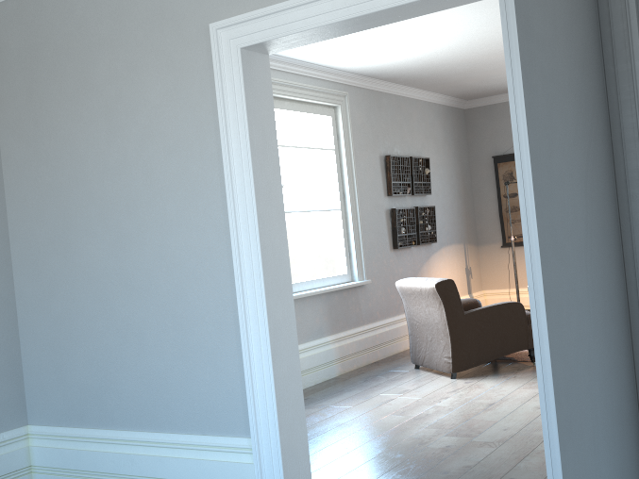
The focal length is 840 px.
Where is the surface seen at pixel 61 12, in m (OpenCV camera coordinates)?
(-1.31, -1.15, 4.18)

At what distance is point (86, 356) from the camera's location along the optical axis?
4.22 metres

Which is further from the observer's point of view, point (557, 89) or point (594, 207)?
point (594, 207)

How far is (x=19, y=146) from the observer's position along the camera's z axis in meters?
4.40

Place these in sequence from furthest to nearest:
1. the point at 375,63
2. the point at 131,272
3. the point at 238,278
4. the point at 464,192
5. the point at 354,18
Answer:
the point at 464,192 → the point at 375,63 → the point at 131,272 → the point at 238,278 → the point at 354,18

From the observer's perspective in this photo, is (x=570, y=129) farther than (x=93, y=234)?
No

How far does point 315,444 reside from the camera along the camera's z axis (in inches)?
195

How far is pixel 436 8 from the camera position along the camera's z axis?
3356 mm

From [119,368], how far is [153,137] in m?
1.16

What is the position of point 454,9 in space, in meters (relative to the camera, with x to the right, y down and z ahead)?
(0.96, -1.64, 6.06)

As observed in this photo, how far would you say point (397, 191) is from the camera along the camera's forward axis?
868 centimetres

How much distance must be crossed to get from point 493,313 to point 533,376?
588 millimetres

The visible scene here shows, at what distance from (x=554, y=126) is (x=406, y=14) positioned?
1135 mm

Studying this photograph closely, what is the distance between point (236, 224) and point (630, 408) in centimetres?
173

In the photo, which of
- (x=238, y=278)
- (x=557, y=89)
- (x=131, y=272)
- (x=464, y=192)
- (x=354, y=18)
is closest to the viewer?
(x=557, y=89)

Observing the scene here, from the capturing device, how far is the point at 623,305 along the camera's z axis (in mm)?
2850

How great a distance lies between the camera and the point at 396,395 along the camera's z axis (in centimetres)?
622

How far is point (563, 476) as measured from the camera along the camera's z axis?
230 centimetres

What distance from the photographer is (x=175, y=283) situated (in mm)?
3895

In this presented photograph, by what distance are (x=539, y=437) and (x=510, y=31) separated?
2.96 metres

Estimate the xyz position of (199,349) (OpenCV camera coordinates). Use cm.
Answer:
(-55, 51, 384)

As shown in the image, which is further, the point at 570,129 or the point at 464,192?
the point at 464,192

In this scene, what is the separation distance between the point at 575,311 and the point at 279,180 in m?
1.68
